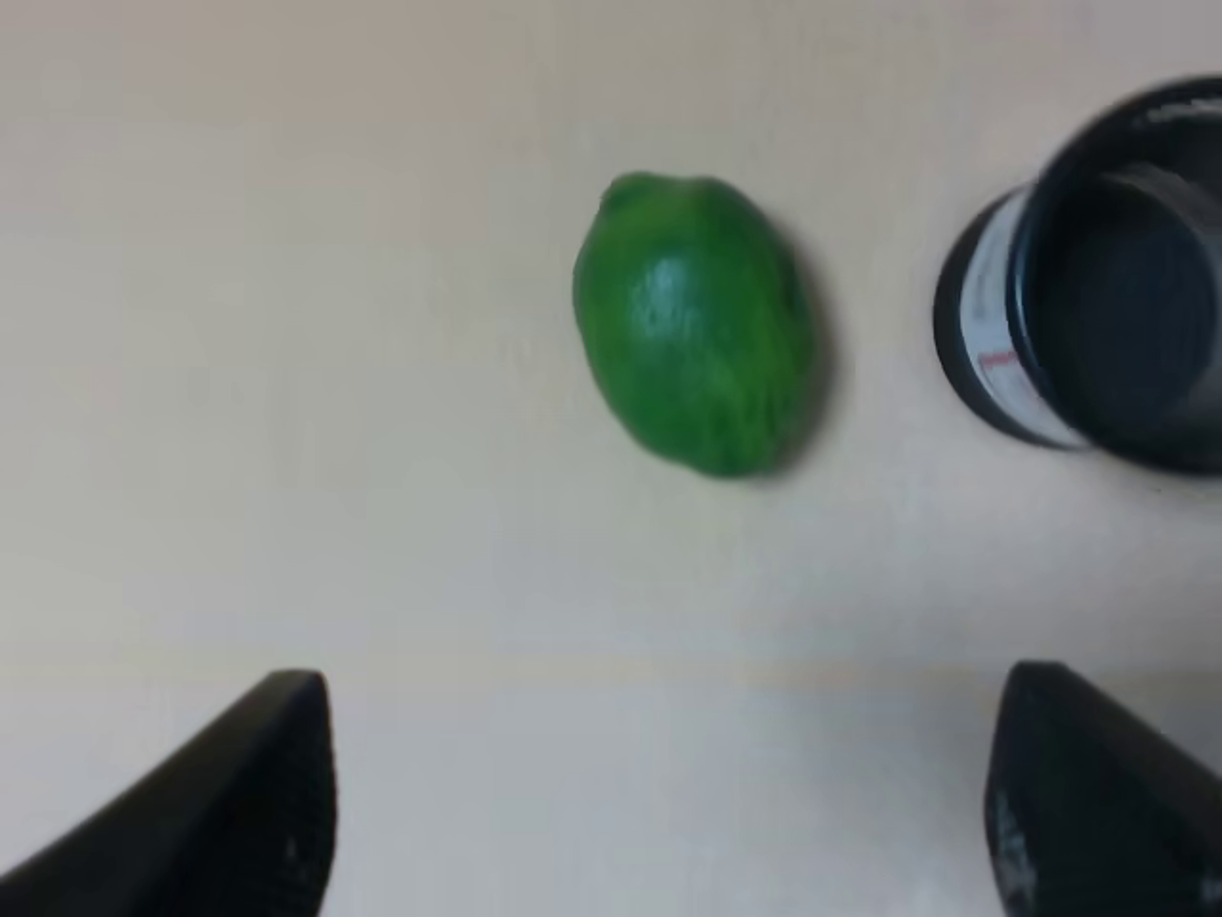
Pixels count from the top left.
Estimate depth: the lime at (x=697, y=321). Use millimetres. approx. 272mm
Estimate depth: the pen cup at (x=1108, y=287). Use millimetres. approx. 243mm
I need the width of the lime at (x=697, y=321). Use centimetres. approx. 5.9cm
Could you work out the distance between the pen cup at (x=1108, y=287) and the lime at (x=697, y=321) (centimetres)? approx. 8.8cm
